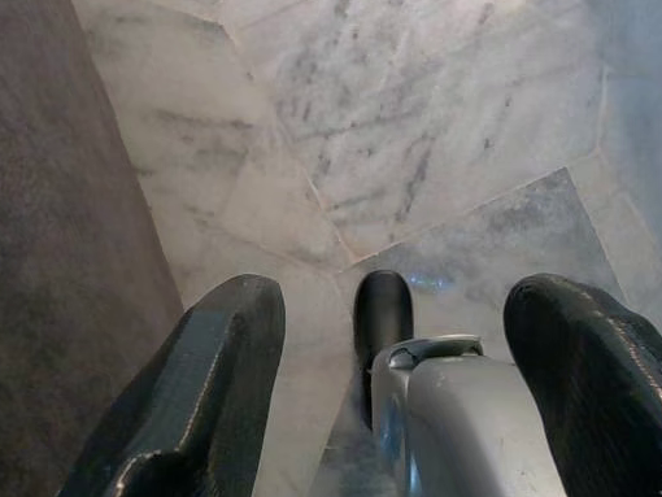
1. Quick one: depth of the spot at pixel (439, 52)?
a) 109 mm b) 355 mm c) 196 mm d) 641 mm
d
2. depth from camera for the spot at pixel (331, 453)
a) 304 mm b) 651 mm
b
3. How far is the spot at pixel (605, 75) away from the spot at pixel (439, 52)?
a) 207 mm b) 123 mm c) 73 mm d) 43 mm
a
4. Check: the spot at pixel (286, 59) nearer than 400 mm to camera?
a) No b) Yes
a
